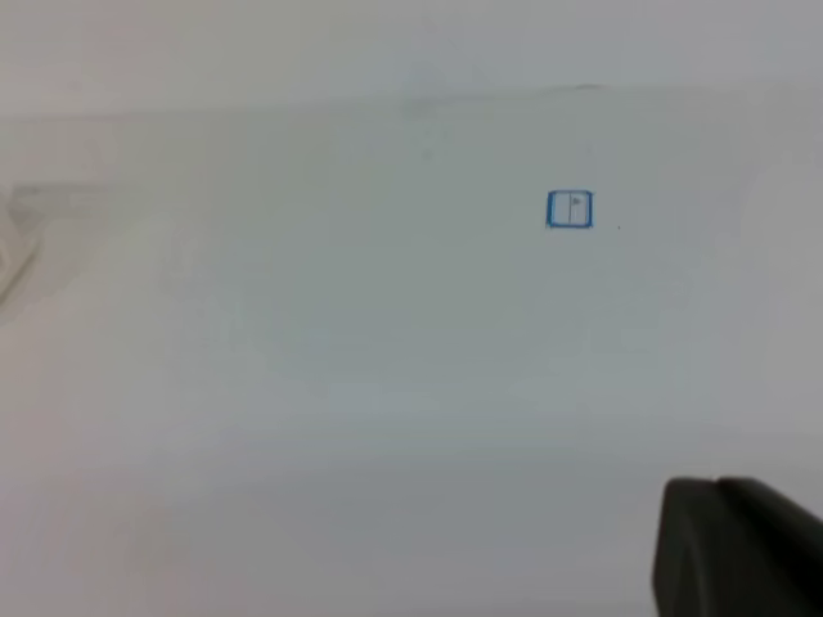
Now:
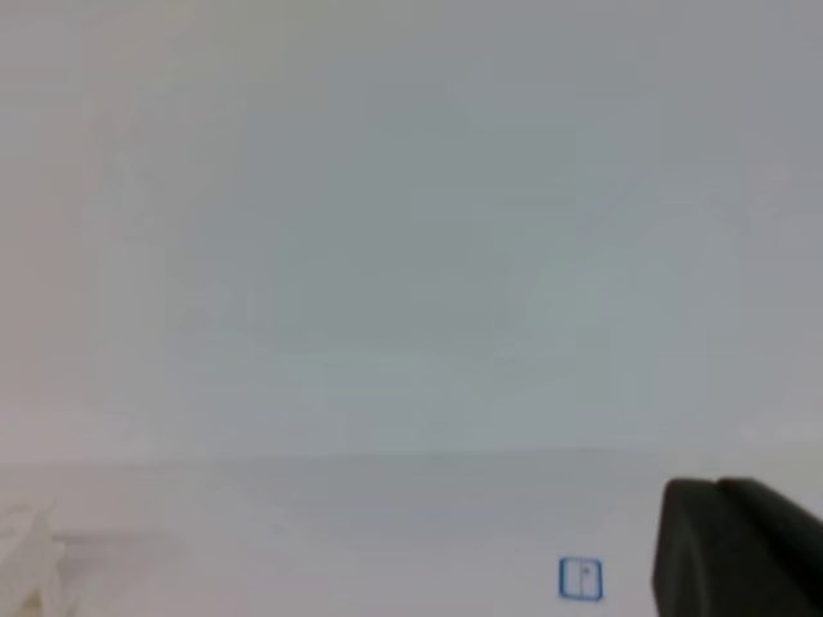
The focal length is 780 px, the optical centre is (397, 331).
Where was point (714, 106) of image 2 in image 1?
out of view
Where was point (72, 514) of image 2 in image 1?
[27, 167]
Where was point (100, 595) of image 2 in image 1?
[67, 240]
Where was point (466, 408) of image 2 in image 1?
[451, 39]
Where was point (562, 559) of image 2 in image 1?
[551, 192]
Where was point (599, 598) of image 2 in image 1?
[588, 226]
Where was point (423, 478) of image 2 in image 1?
[404, 121]
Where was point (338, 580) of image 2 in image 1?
[316, 220]
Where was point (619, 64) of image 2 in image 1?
out of view
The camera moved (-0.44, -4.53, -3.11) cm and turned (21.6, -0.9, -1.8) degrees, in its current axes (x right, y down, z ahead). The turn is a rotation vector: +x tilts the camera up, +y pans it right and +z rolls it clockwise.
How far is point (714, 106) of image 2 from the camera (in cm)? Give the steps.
Match in image 1: out of view, so can't triangulate
Estimated depth ≈ 52.2 cm
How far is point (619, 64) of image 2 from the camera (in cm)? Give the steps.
Match in image 1: out of view, so can't triangulate
Estimated depth ≈ 50.6 cm
